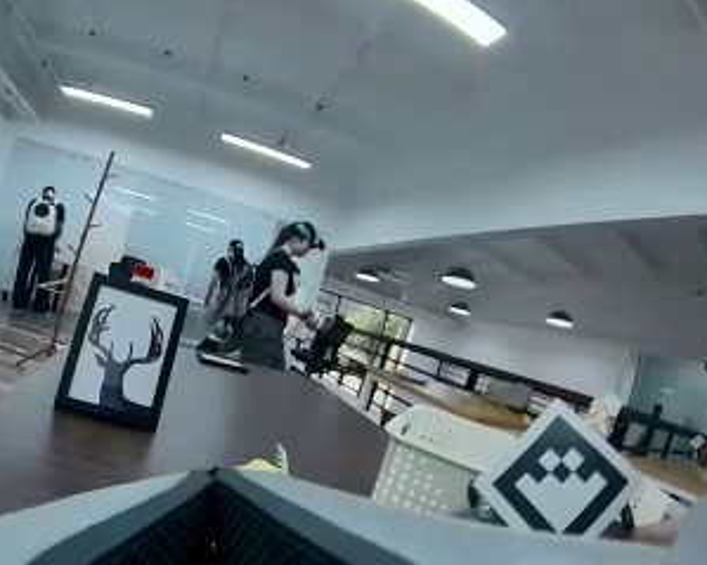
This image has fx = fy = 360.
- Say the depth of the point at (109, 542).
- 0.05m
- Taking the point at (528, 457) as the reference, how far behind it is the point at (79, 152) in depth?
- 3.78m
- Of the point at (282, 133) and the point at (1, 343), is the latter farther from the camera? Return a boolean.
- false
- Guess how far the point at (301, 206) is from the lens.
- 5.45m
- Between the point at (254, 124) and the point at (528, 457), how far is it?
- 5.62m
